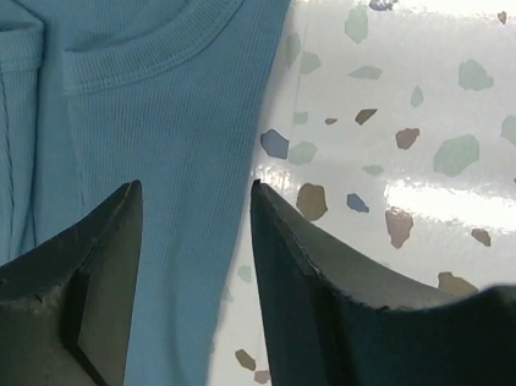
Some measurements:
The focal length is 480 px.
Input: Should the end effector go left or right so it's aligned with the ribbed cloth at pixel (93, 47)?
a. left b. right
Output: a.
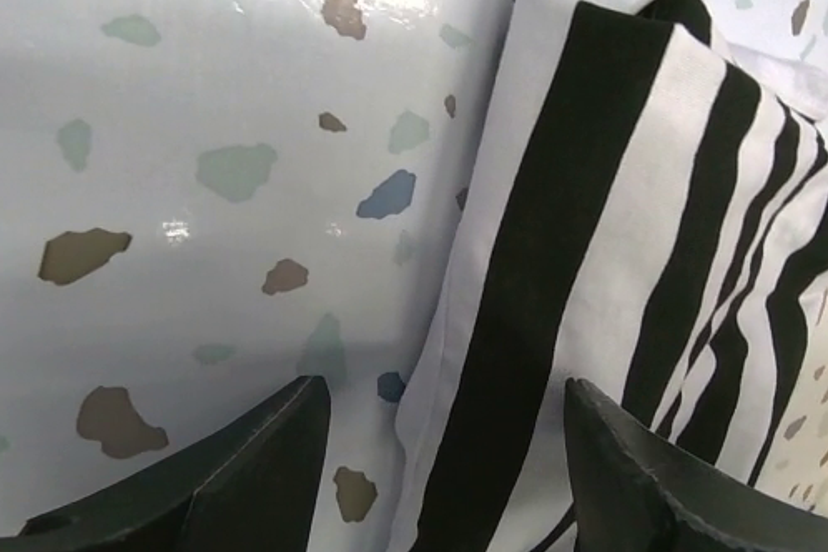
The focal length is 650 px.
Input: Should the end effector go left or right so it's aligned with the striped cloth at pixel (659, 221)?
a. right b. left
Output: a.
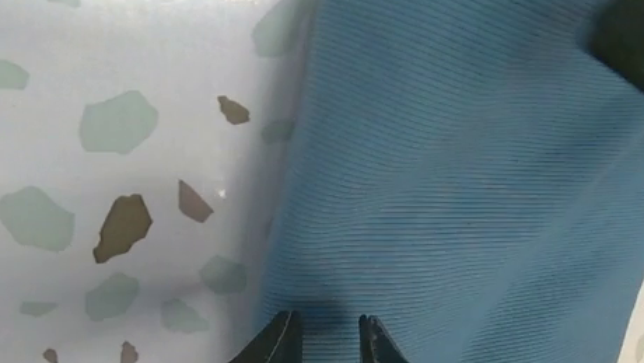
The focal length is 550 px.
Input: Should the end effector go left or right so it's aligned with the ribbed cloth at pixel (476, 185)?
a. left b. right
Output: b.
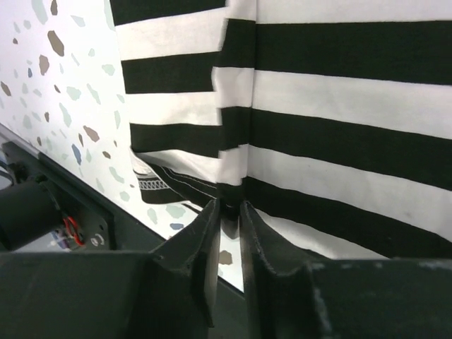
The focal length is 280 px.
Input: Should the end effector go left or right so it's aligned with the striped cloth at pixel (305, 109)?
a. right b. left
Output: a.
